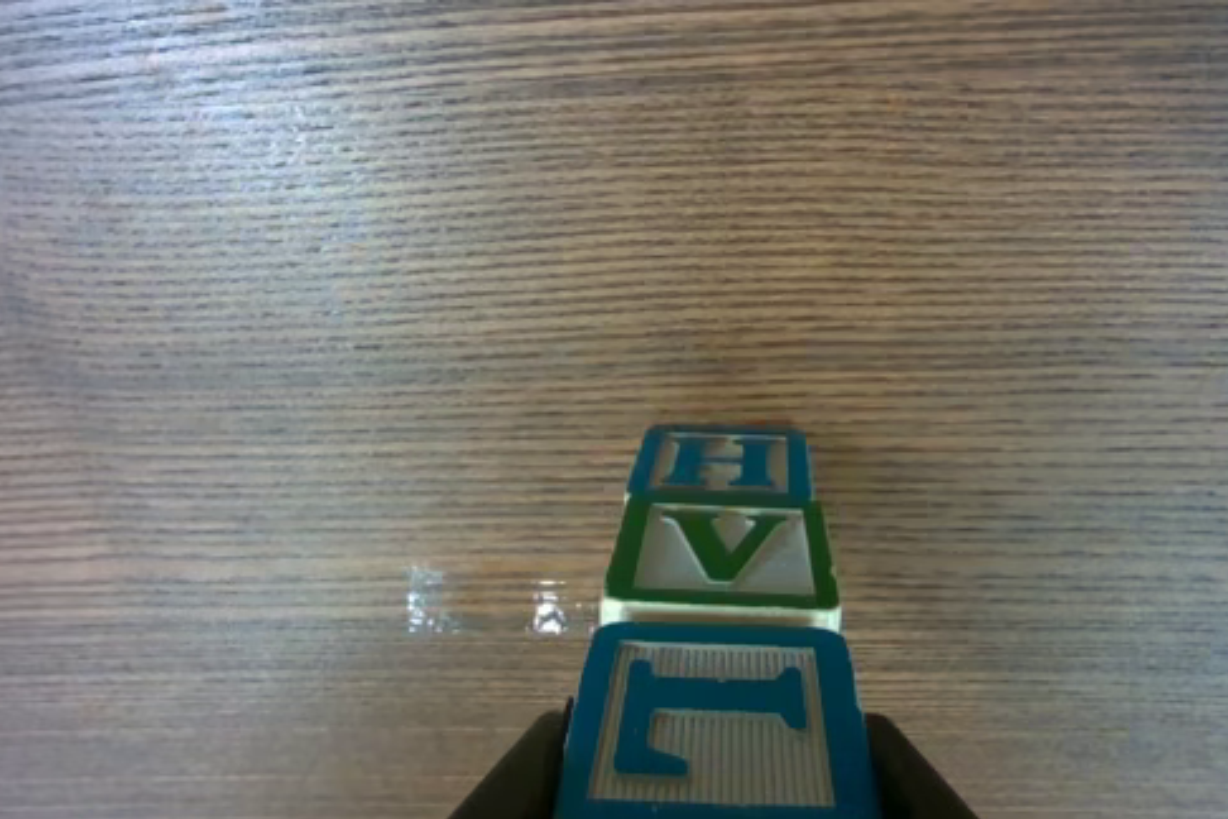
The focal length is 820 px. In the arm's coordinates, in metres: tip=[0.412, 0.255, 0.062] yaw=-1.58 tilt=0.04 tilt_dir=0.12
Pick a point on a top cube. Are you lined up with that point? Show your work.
Top cube: at (716, 736)
Where the gripper would land: (721, 490)
Offset right in the picture ≈ 0.000 m
Offset up in the picture ≈ 0.012 m (as if seen from straight overhead; perspective puts the point's pixel below the landing spot)
Picture right, in the arm's axes = (cos(yaw), sin(yaw)) = (cos(-1.58), sin(-1.58)) = (-0.009, -1.000)
Picture up, in the arm's axes = (-sin(yaw), cos(yaw)) = (1.000, -0.009)
Move = offset right · picture right + offset up · picture up = 0.000 · (-0.009, -1.000) + 0.012 · (1.000, -0.009) = (0.012, 0.000) m
Goal = tip + move = (0.412, 0.255) + (0.012, 0.000) = (0.424, 0.255) m
Length of the move = √(0.012² + 0.000²) = 0.012 m
Lined up (within 0.02 m)? 0.012 < 0.02, so yes
